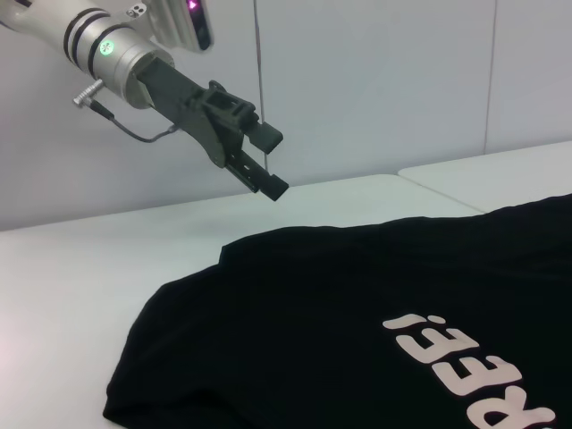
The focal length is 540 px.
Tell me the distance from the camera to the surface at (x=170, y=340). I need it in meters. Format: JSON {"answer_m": 0.408}
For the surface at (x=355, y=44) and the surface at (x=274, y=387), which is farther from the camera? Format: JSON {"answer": "surface at (x=355, y=44)"}
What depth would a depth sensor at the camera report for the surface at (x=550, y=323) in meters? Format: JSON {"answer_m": 0.412}
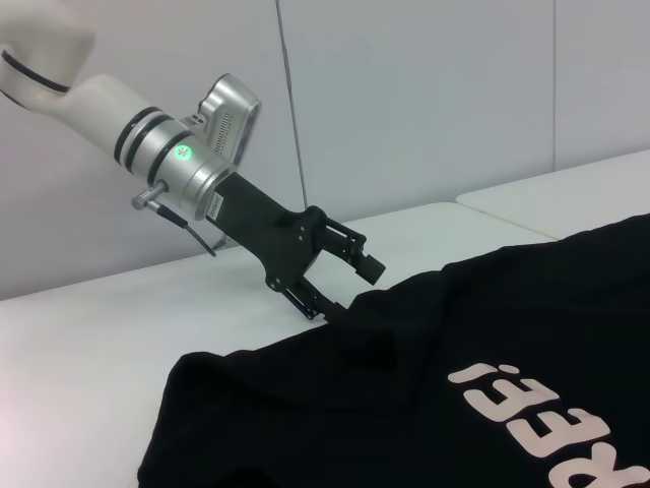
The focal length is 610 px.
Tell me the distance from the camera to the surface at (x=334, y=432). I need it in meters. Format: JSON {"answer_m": 0.376}
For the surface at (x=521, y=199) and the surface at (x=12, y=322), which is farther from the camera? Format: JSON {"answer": "surface at (x=521, y=199)"}
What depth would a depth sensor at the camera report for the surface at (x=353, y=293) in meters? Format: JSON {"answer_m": 0.585}
